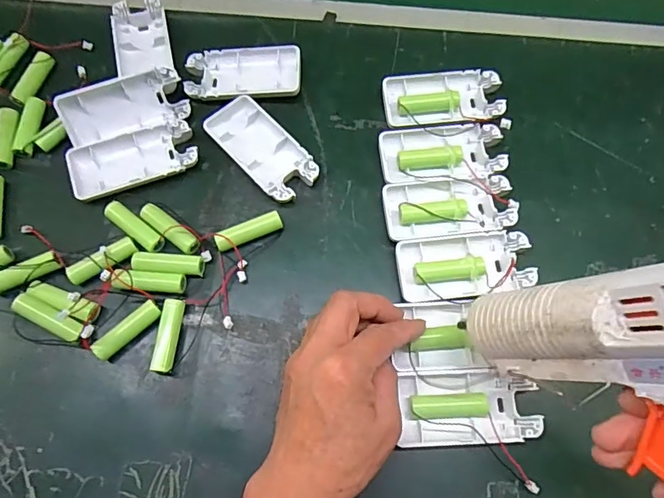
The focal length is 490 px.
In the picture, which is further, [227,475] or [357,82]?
[357,82]

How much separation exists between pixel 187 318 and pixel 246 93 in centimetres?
18.2

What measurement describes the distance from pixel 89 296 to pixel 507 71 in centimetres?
36.7

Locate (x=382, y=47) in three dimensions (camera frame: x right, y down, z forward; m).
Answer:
(0.044, -0.175, 0.420)

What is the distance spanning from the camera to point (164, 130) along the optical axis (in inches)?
15.16

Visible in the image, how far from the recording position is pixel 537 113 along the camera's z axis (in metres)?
0.40

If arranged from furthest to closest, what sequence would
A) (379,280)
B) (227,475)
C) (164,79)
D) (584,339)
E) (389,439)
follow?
(164,79) → (379,280) → (227,475) → (389,439) → (584,339)

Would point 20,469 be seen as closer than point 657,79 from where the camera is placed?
Yes

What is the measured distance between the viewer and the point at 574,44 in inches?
16.64

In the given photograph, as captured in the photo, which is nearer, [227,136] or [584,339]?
[584,339]

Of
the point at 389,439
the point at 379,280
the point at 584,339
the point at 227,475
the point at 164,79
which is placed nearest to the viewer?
the point at 584,339

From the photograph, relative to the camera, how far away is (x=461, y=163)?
1.224 ft

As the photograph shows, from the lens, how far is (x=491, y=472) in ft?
1.00

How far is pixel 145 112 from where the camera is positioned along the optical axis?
39.0 cm

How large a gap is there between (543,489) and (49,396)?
325mm

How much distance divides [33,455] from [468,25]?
469mm

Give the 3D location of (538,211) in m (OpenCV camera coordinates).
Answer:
(0.156, -0.028, 0.368)

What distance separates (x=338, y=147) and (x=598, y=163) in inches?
8.08

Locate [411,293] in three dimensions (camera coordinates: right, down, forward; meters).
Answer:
(0.056, 0.031, 0.339)

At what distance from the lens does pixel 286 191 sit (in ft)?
1.17

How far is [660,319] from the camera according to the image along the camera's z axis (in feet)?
0.63

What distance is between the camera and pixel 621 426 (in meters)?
0.23

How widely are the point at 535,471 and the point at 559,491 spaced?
1.7cm
